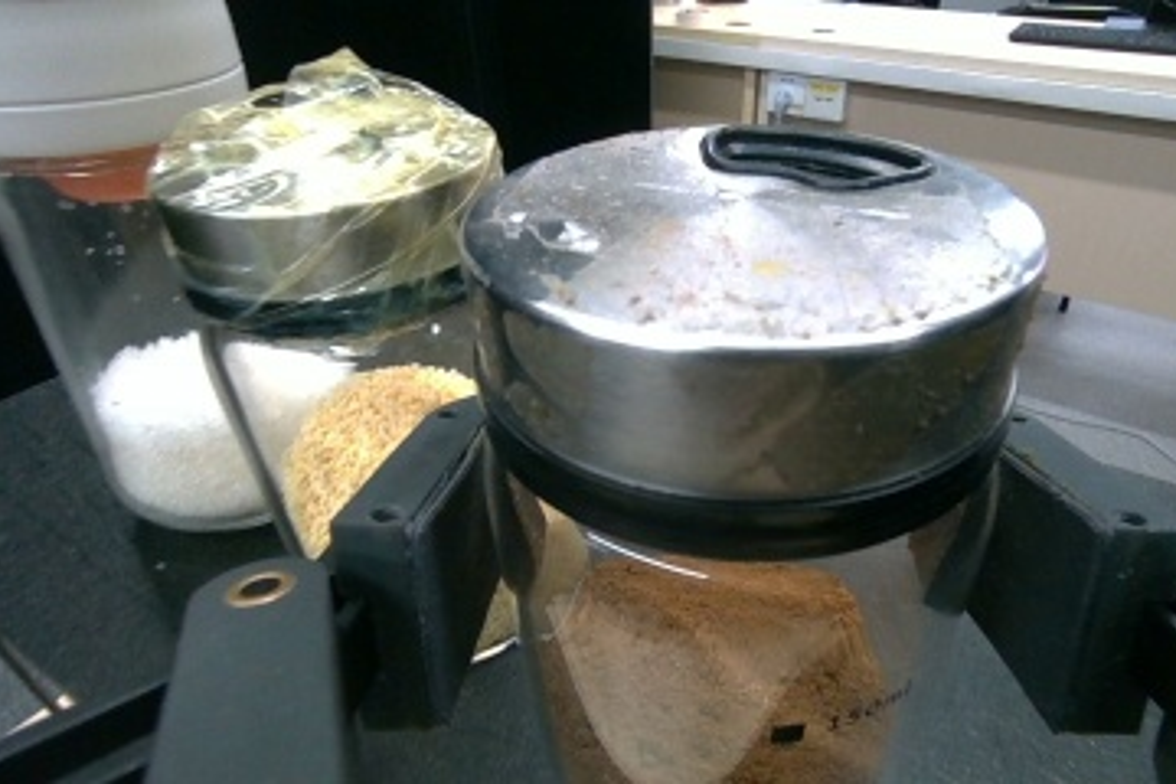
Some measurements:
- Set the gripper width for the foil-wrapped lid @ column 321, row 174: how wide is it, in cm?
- 5.2cm
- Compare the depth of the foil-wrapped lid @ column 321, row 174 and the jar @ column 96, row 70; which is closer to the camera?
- The foil-wrapped lid
